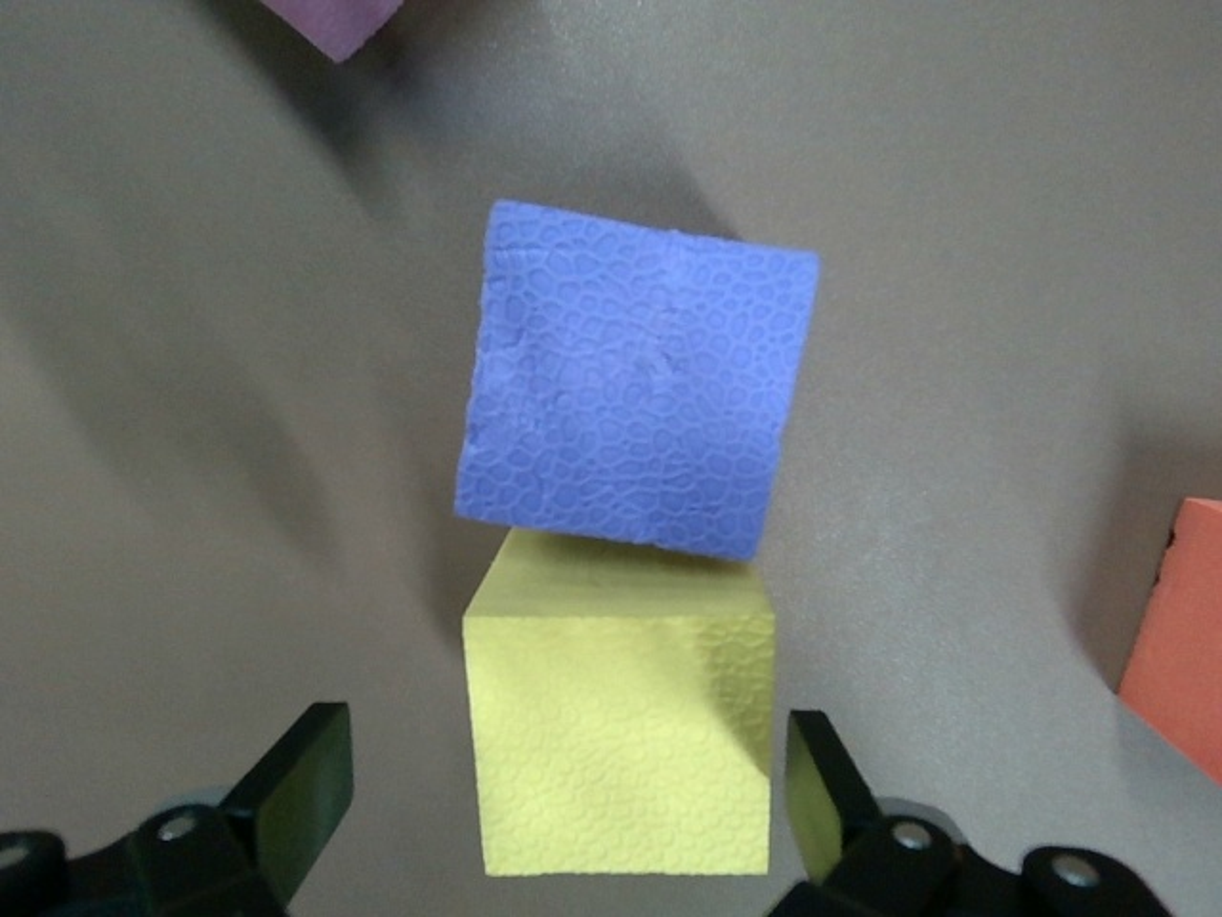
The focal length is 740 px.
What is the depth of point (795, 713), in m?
0.147
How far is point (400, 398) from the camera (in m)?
0.195
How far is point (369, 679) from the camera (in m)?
0.214
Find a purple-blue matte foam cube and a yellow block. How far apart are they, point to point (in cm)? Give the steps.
Purple-blue matte foam cube: at (638, 352), depth: about 13.2 cm
Yellow block: at (621, 658), depth: about 14.2 cm
Difference in the image plane: about 5.7 cm
Depth difference = 14.2 - 13.2 = 1.0 cm
Total distance = sqrt(difference in the image plane^2 + depth difference^2) = sqrt(5.7^2 + 1.0^2) = 5.8 cm
